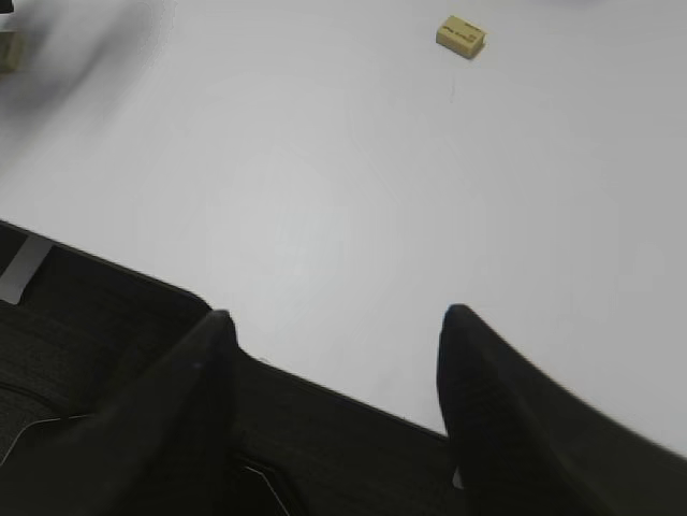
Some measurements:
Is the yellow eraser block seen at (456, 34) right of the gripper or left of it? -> right
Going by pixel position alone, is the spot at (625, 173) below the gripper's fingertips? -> no
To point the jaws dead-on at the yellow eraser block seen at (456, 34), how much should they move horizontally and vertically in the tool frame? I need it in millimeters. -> right: 93 mm; up: 48 mm
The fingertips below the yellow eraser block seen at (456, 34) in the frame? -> yes
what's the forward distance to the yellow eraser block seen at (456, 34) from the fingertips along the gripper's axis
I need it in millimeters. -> approx. 322 mm
